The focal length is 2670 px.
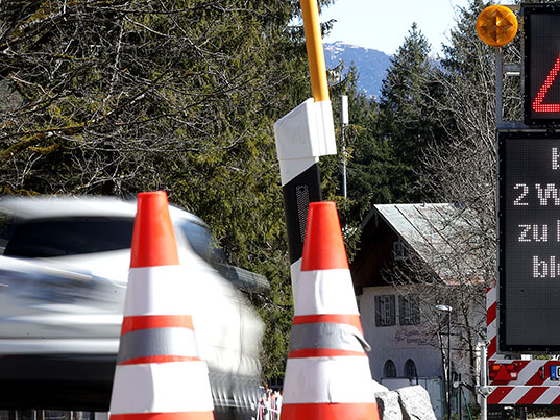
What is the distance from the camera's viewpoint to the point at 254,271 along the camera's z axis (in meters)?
70.3

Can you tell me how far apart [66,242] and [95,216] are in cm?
108

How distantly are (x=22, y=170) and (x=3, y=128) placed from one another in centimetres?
514

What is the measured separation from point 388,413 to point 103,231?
1092cm

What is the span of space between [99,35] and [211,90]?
2.24 meters

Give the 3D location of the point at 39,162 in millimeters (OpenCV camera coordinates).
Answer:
(-4197, -836, 46537)

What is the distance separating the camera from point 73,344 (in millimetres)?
25412

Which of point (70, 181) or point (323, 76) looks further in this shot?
point (70, 181)

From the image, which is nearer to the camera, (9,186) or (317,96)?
(317,96)

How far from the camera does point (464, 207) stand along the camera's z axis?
74.6 m

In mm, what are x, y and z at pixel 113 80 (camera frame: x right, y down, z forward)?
(-2484, -1926, 39733)

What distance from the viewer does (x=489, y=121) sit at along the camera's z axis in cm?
7218

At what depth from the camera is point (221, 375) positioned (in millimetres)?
28827

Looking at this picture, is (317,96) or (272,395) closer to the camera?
(317,96)

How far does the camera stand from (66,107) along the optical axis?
136ft

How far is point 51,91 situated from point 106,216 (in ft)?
34.1

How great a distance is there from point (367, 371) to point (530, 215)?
8.87 meters

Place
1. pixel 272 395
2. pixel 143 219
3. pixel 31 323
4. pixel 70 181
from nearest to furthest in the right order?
pixel 143 219, pixel 31 323, pixel 70 181, pixel 272 395

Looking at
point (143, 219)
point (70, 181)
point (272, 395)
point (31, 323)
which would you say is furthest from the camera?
point (272, 395)

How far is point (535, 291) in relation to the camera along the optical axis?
2201 cm

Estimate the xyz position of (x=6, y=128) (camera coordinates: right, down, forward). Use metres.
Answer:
(-3.74, -1.11, 36.55)

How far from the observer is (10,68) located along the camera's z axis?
130 feet

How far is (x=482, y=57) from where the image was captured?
7204 cm
